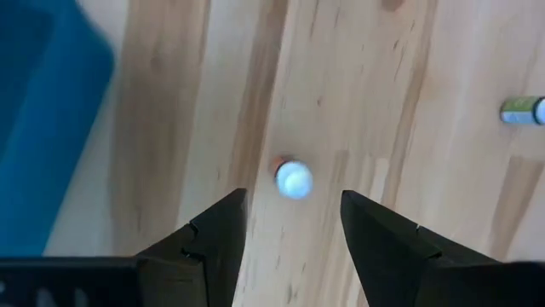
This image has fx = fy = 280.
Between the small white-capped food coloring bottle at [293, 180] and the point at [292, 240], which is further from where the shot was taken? The point at [292, 240]
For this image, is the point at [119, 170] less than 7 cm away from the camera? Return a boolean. False
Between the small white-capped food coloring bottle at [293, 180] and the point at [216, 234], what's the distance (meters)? 0.070 m
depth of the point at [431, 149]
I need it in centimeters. 18.8 cm
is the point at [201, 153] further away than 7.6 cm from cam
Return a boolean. True
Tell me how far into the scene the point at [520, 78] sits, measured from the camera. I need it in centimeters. 19.1 cm
